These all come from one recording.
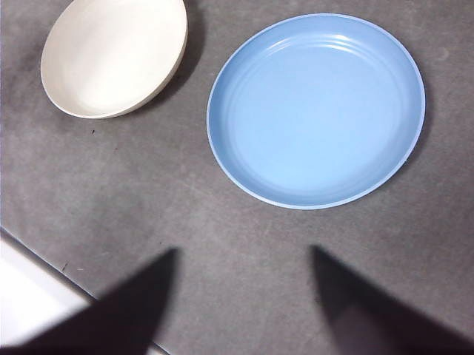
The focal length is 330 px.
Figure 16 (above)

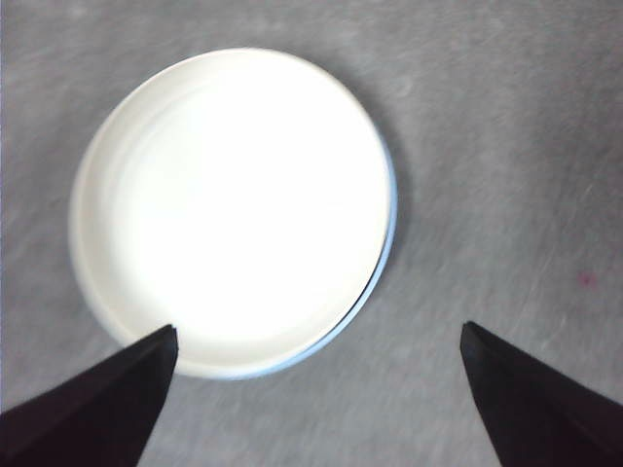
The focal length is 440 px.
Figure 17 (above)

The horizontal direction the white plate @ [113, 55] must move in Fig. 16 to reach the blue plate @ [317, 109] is right.
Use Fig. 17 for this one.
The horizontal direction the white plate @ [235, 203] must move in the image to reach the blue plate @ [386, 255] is right.
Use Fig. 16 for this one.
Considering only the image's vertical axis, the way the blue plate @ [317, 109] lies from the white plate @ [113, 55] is down.
